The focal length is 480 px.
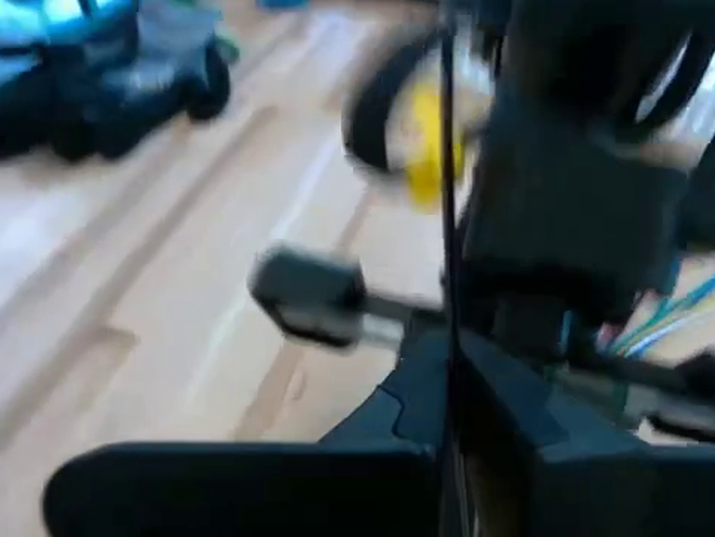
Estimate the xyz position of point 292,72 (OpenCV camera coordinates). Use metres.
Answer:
(-0.062, -0.192, 0.482)

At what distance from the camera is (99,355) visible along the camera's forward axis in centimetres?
26.9

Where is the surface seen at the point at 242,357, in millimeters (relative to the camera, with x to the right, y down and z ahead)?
(-61, 47, 263)

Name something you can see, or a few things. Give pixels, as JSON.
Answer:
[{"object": "thin black strip", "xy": [452, 284]}]

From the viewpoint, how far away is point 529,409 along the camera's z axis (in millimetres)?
67

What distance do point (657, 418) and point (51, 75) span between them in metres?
0.491

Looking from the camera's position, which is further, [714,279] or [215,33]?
[215,33]

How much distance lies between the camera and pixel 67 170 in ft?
1.264

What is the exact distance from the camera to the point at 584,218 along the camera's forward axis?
11.4cm

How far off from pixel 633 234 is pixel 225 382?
206 mm

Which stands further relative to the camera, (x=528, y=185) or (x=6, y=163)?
(x=6, y=163)

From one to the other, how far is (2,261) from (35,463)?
0.150 metres

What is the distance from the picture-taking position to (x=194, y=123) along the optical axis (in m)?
0.425

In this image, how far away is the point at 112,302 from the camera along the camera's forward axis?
0.294m

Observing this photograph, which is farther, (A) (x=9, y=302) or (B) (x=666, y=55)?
(A) (x=9, y=302)

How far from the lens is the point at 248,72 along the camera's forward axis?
0.485 metres

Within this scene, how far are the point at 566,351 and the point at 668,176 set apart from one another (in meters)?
0.059

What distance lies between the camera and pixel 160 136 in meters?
0.413
